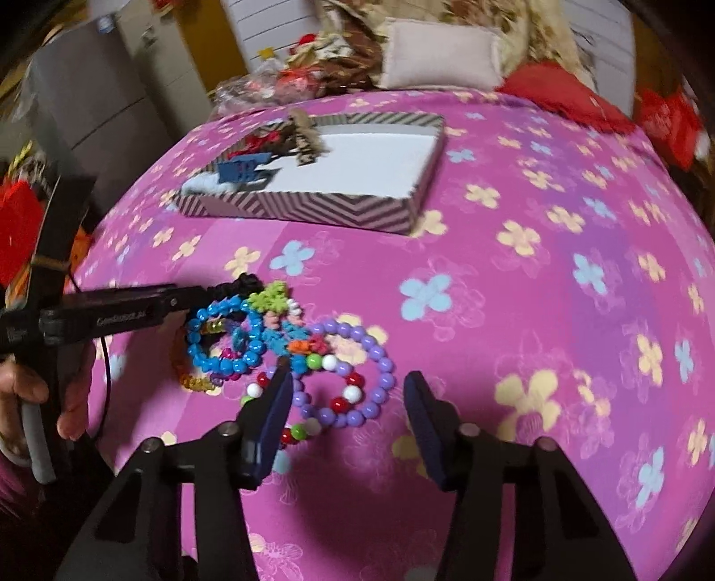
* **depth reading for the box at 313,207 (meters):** 0.23
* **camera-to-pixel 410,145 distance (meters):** 0.31
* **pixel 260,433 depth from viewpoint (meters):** 0.07
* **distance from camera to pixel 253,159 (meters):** 0.30
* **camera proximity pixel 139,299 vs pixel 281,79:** pixel 139,299
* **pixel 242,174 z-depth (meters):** 0.30
